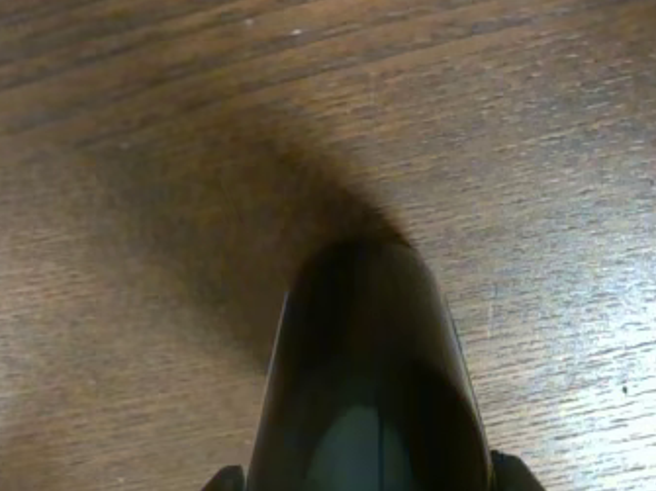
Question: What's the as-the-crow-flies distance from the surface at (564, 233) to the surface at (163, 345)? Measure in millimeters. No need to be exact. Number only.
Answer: 92

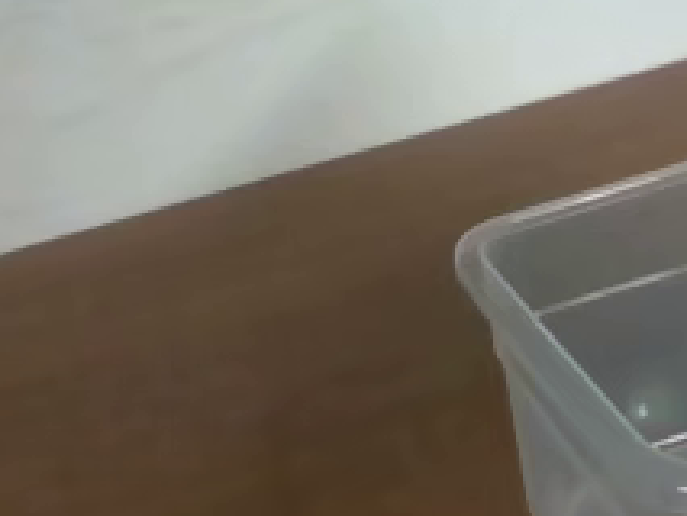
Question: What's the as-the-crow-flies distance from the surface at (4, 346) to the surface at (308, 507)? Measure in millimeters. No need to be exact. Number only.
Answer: 216

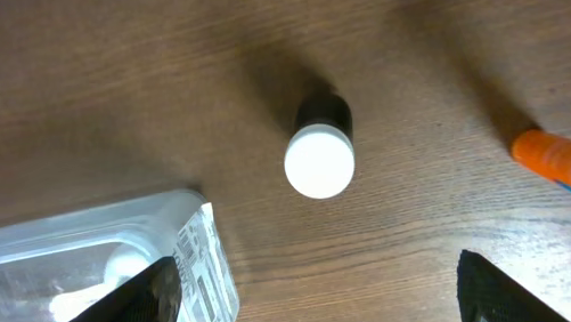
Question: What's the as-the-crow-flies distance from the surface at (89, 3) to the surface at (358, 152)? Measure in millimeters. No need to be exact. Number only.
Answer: 219

